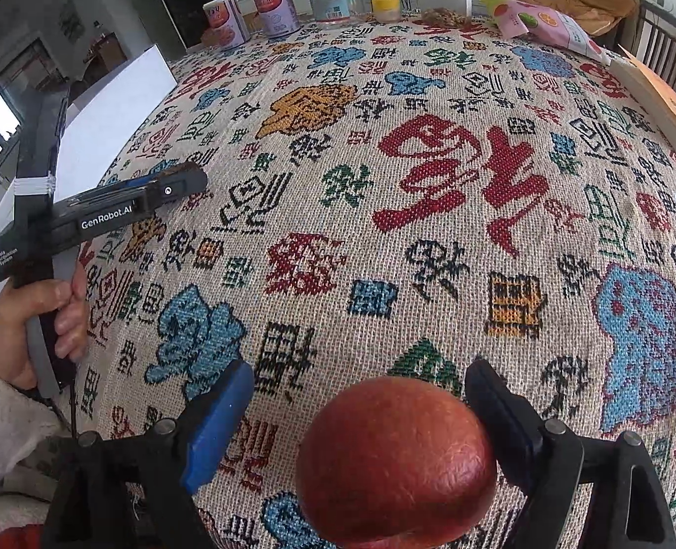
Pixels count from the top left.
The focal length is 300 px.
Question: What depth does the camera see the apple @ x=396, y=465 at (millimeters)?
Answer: About 63 mm

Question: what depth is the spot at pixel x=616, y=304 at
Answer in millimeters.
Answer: About 118 mm

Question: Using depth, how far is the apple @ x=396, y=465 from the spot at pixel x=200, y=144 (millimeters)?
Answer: About 319 mm

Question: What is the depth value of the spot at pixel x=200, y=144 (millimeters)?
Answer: About 273 mm

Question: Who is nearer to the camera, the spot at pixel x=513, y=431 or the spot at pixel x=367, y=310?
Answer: The spot at pixel x=513, y=431

